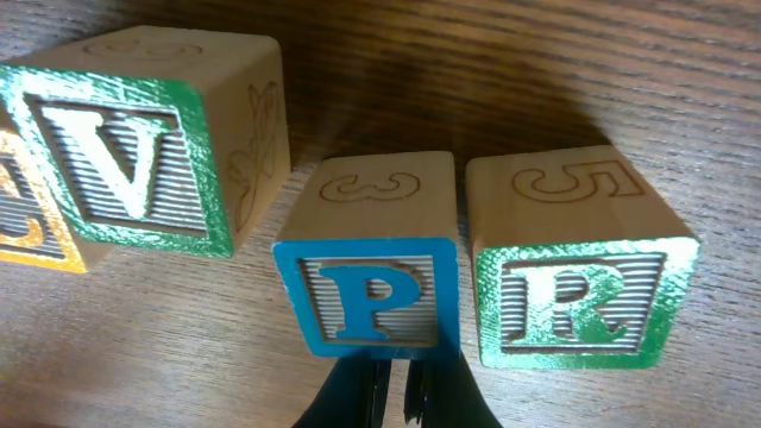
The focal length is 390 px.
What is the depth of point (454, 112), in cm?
7.7
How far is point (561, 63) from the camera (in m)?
0.070
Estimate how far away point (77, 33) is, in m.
0.078
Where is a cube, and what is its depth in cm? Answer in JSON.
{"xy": [585, 245], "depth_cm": 5.5}
